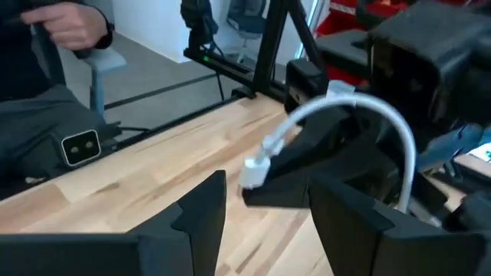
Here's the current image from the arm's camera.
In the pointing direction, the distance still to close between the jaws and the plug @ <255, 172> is 2.6 cm.
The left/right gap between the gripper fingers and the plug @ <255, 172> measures 0.6 cm to the left.
